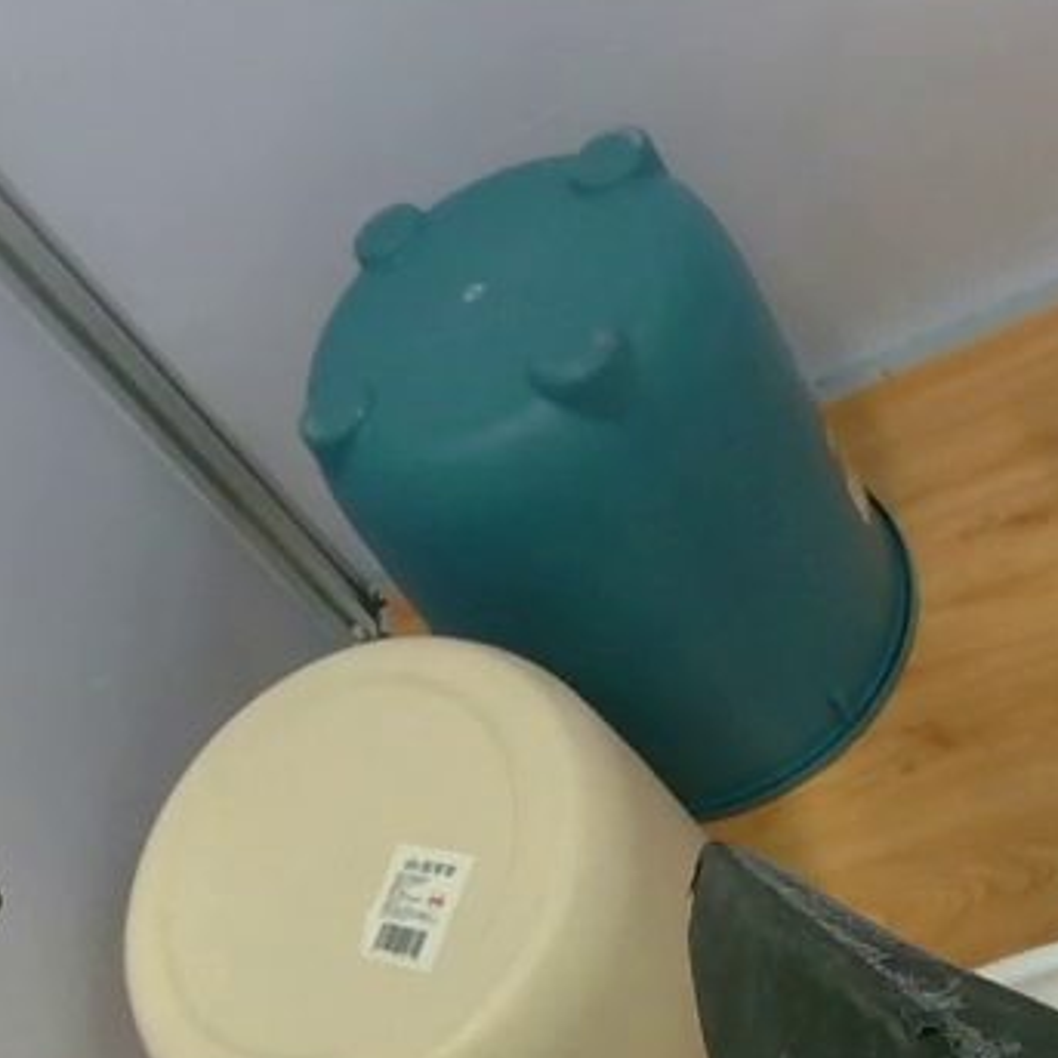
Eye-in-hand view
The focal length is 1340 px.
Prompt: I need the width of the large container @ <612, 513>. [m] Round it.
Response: Probably around 0.19 meters.

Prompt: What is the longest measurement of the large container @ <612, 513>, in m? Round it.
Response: Estimated 0.33 meters.

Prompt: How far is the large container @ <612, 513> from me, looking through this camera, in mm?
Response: It's roughly 539 millimeters from the lens.

